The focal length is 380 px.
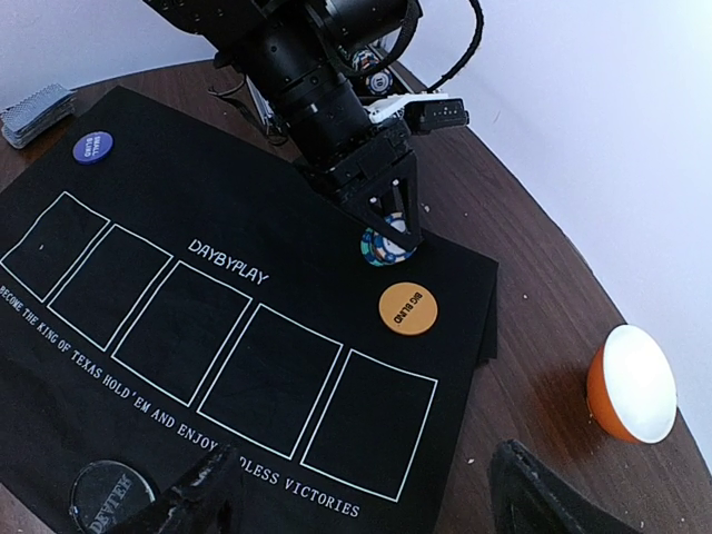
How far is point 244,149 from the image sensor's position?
0.369 meters

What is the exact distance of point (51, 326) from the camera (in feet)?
0.726

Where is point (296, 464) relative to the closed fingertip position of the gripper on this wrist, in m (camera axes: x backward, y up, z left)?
(-0.130, -0.076, 0.044)

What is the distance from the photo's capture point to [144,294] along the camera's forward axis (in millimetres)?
260

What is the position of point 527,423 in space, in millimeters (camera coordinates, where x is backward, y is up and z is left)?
(-281, -135, -142)

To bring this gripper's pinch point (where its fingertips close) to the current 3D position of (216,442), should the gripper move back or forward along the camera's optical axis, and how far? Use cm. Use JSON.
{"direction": "forward", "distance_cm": 12.5}

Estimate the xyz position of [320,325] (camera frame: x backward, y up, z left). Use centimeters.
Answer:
(-28.3, -4.6, 3.0)

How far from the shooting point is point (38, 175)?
28.4 cm

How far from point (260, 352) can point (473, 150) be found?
0.385 m

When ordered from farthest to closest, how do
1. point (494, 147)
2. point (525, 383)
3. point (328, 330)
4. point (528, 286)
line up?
point (494, 147), point (528, 286), point (525, 383), point (328, 330)

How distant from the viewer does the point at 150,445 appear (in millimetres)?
203

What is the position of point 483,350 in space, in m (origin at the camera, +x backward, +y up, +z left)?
(-0.309, -0.074, -0.105)

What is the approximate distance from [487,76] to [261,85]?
1.224ft

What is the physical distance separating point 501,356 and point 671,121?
0.303 meters

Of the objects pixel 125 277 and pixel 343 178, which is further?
pixel 125 277

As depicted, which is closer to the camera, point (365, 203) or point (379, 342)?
point (365, 203)

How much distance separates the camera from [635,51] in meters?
0.284

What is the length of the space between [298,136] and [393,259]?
13.2 centimetres

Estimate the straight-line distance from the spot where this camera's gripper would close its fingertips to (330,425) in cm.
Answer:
16.2

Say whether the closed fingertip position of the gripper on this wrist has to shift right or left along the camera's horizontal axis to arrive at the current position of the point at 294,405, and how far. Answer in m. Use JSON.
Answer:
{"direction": "left", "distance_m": 0.047}

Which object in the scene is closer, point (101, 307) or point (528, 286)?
point (101, 307)

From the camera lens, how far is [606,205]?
378mm

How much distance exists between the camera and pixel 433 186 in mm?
416

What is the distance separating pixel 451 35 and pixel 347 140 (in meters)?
0.394

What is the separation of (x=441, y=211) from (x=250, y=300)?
0.221m

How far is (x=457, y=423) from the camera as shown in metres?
0.264

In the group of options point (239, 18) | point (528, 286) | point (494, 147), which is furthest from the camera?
point (494, 147)
